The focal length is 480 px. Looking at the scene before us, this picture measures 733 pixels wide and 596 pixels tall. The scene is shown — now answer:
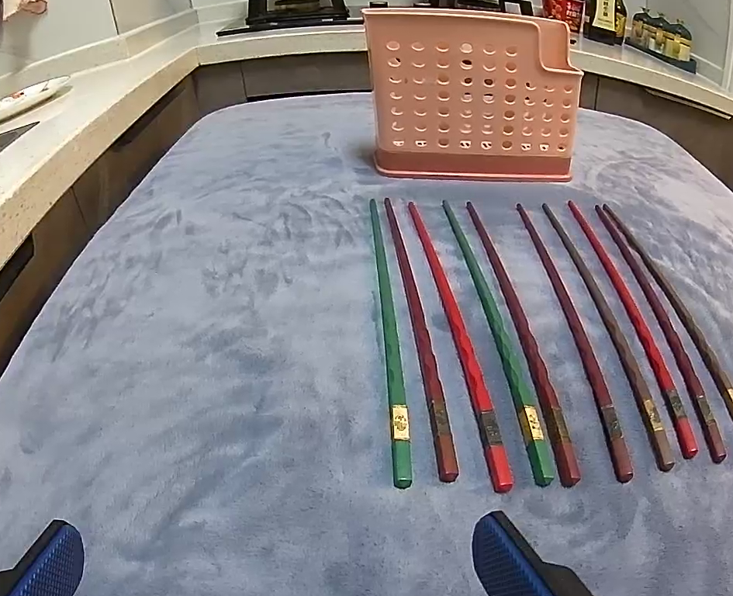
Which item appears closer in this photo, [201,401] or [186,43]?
[201,401]

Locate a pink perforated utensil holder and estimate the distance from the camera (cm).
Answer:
(473, 96), 36.4 cm

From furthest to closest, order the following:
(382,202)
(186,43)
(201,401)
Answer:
(186,43) > (382,202) > (201,401)

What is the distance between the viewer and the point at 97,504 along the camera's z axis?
0.573ft

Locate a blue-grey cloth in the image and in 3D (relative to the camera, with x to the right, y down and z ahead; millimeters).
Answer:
[234, 380], at (-67, 42, 234)

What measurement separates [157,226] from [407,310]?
22.3 cm

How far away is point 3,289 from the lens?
10.96 inches

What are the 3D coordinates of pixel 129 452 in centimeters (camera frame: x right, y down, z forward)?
(-11.2, 7.2, 19.8)

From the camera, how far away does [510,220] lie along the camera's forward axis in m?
0.354

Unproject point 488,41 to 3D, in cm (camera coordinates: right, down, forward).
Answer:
(10.4, -20.5, 33.4)

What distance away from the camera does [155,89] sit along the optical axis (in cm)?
59.1

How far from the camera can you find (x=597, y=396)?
222 millimetres

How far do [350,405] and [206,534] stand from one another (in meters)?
0.089

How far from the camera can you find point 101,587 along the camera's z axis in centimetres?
14.4

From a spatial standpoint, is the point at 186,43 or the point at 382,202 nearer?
the point at 382,202

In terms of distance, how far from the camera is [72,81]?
0.676m

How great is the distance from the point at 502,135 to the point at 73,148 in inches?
15.41

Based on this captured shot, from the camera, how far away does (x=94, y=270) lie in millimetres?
320

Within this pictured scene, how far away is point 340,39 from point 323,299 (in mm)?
697
